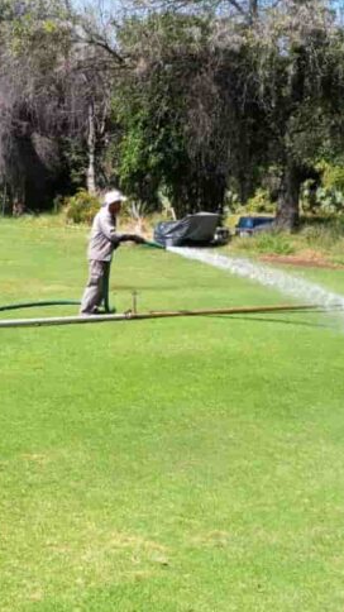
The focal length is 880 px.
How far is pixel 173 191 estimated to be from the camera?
1007 inches

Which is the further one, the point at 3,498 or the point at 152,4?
the point at 152,4

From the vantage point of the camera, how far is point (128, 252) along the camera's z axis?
2034 centimetres

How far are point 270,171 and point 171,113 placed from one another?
4.28m

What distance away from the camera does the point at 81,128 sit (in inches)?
1131

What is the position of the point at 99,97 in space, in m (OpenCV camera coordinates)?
(-2.05, -5.87, 24.65)

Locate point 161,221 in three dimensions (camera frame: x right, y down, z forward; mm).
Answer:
(-298, -2287, 23913)

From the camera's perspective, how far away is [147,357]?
8524mm

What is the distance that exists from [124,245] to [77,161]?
34.3ft

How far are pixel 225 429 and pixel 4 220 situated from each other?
23.9 m

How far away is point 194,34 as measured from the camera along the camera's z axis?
20254 mm

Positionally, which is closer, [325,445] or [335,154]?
[325,445]

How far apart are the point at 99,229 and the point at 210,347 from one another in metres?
1.98

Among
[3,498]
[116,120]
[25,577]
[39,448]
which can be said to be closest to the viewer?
[25,577]

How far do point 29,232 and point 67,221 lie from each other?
120 inches

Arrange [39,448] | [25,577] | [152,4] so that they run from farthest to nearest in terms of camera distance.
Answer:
[152,4], [39,448], [25,577]

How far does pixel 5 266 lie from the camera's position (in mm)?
16062

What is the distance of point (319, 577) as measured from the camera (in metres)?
4.09

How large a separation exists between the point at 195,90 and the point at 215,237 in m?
3.69

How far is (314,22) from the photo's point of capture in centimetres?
1915

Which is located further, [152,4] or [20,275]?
[152,4]

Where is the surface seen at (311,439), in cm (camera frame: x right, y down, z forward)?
(96, 92, 620)

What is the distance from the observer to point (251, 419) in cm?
663
